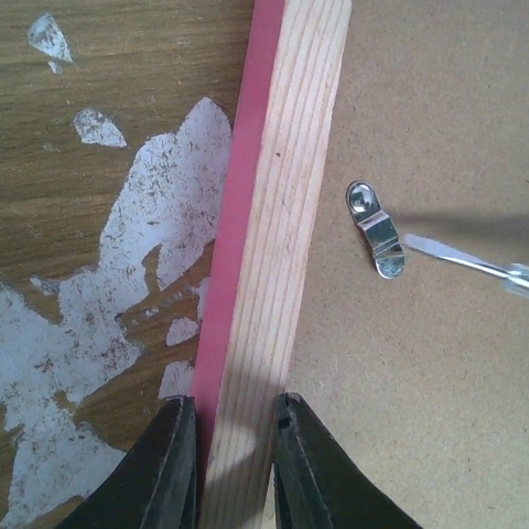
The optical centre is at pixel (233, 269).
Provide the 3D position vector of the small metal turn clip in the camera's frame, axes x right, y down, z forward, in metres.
[0.033, -0.013, 0.105]
